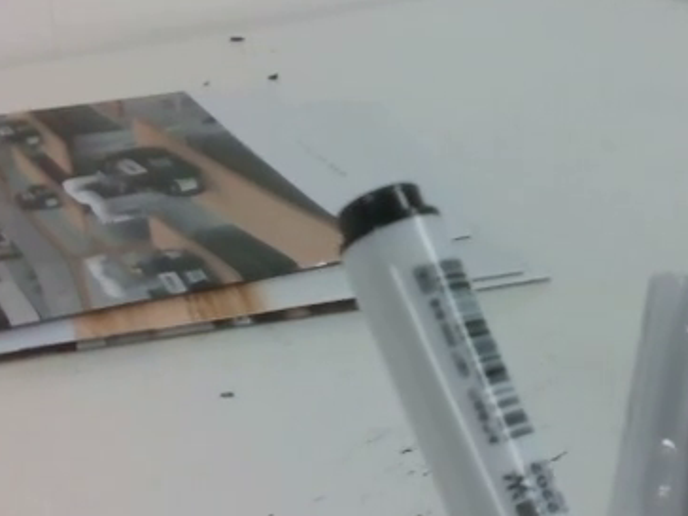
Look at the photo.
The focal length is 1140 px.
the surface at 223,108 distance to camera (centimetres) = 69
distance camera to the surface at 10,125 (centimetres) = 65
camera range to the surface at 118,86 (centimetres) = 73
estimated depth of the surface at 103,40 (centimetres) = 80
